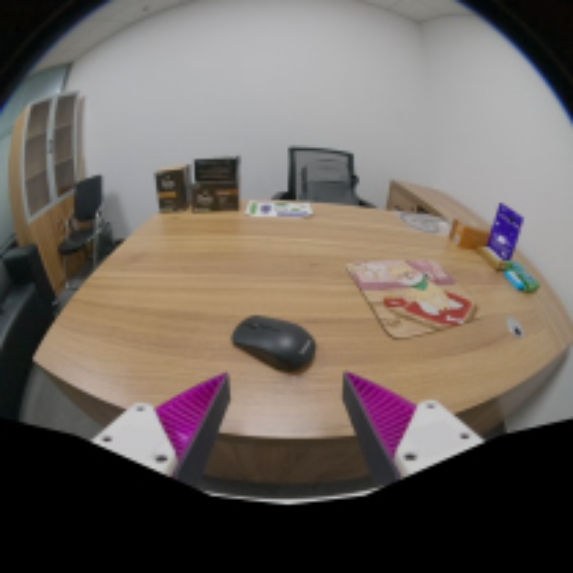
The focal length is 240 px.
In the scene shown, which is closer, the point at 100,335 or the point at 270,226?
the point at 100,335

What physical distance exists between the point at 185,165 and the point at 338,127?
141.5 cm

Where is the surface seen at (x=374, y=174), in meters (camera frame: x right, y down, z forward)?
(0.720, -0.925, 1.728)

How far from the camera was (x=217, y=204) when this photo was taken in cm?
67.9

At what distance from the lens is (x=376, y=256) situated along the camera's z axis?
1.704 feet

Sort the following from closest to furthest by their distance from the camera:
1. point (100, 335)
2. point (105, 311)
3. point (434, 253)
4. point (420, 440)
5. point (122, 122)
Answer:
point (420, 440) < point (100, 335) < point (105, 311) < point (434, 253) < point (122, 122)

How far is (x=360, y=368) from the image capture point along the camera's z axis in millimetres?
284

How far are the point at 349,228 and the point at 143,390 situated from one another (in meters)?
0.60

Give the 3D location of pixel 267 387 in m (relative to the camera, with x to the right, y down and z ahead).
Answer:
(-0.022, 0.117, 0.259)

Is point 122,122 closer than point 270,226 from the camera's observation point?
No

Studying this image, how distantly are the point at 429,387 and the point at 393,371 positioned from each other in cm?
5.8

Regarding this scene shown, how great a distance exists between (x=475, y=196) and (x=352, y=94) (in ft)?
3.85

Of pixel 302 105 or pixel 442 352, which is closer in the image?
pixel 442 352

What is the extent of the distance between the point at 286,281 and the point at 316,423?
0.26 metres

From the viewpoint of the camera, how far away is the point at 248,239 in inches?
21.53

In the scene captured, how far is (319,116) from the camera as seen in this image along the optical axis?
4.846 ft

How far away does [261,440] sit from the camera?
0.21 metres

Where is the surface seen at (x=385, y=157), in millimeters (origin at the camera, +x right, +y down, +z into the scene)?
(803, -1052, 1634)

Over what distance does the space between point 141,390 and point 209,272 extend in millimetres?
258

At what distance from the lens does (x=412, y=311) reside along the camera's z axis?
0.37m

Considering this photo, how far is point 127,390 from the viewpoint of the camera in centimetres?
22.6

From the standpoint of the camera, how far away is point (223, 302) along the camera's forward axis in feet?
1.22

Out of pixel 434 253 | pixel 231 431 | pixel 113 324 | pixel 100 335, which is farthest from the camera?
pixel 434 253
